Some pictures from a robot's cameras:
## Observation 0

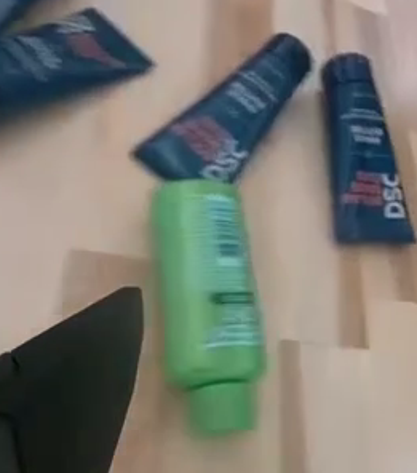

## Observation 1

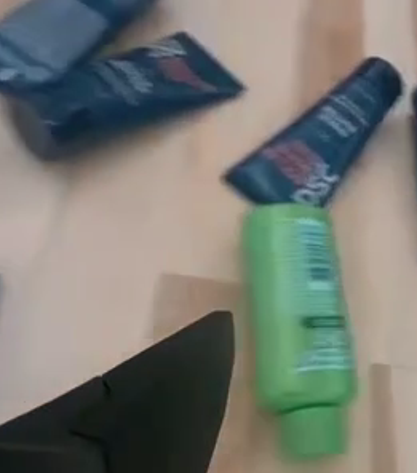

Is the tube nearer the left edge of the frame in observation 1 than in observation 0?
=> no
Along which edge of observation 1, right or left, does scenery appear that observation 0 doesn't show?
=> left
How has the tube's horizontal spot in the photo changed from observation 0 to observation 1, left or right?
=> right
